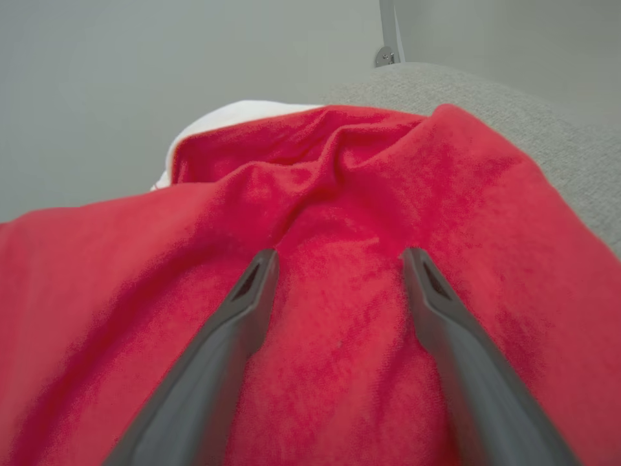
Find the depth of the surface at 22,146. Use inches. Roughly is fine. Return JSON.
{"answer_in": 16}
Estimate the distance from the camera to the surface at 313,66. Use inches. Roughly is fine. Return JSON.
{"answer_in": 19}
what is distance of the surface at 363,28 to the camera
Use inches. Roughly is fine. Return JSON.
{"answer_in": 19}
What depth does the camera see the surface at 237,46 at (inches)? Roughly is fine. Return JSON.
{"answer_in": 17}
